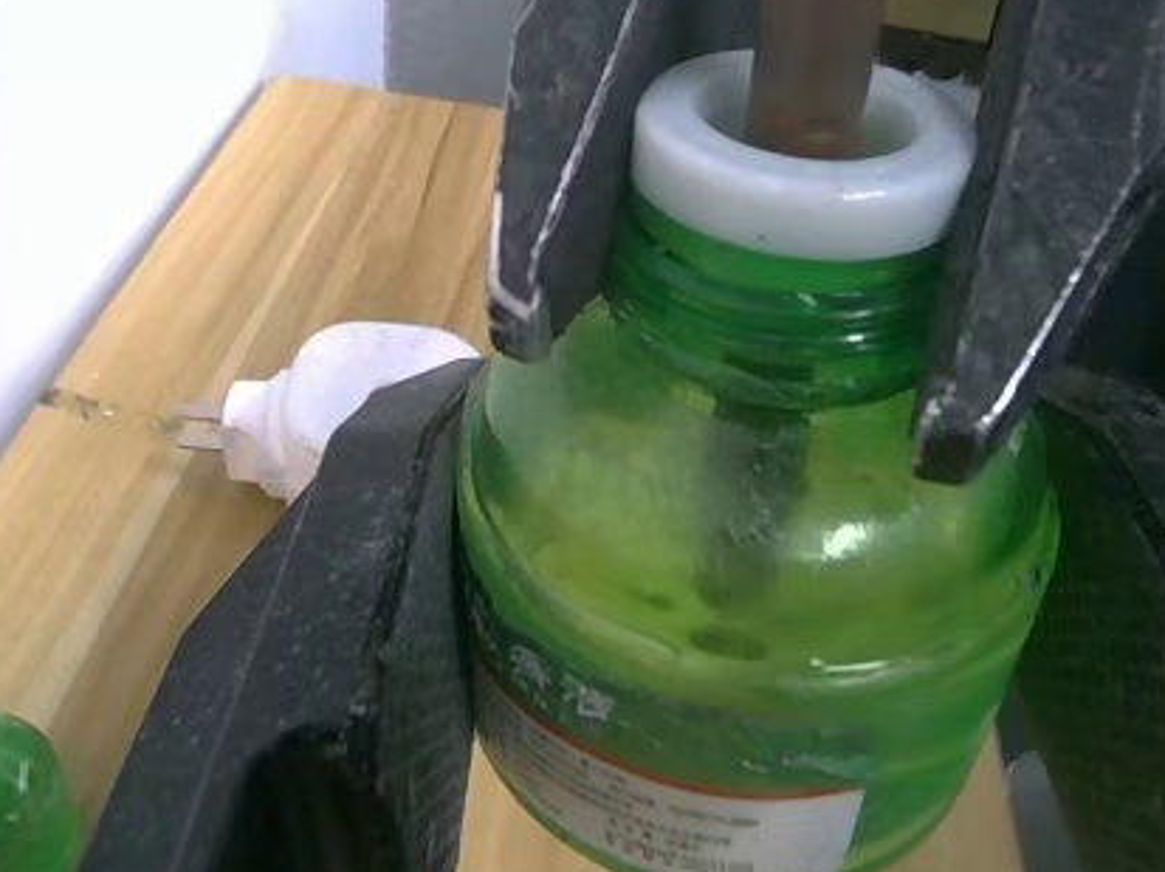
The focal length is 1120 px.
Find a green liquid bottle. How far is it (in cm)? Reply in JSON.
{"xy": [754, 585], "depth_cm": 6.5}
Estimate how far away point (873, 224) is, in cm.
6.0
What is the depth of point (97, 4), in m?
0.344
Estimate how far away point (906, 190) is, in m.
0.061
